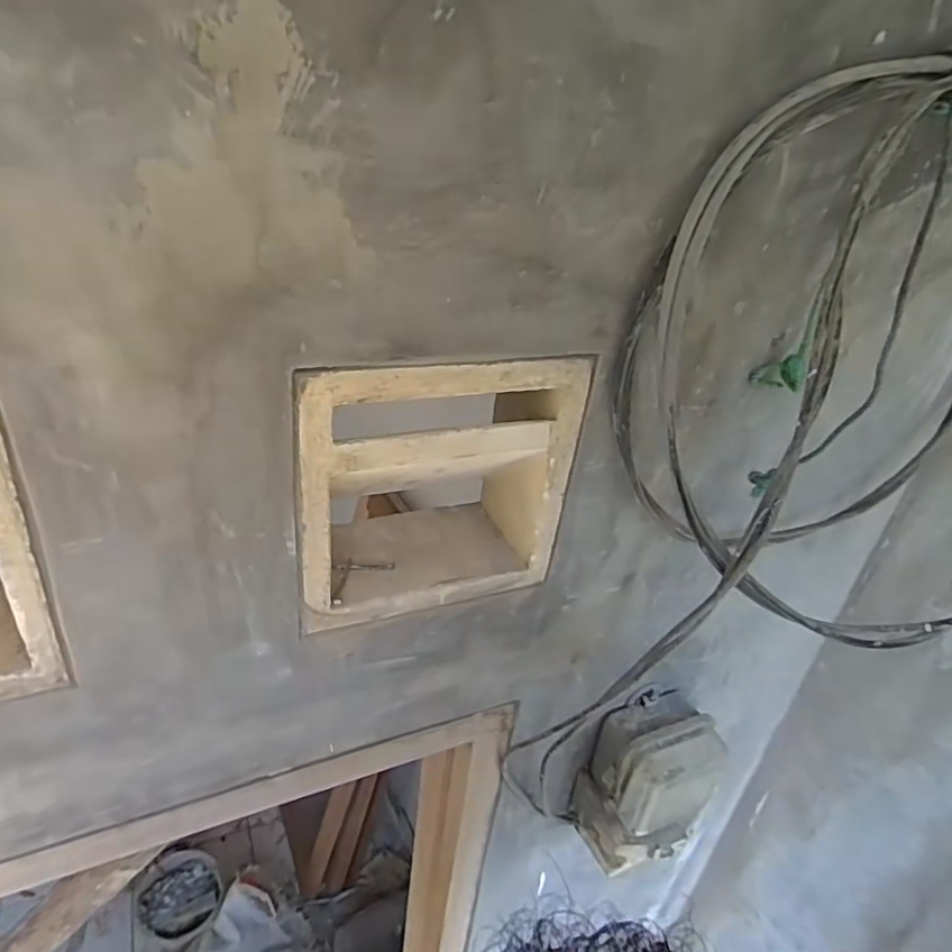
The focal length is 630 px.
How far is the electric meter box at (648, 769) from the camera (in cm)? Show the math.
Edge pixels: (694, 708), (602, 869)
True size ≈ 20.7 cm
Apparent size = √((694 − 602)² + (869 − 708)²) = 185 px
Depth = focal length × true size / apparent size = 630 × 20.7 / 185 = 70.5 cm
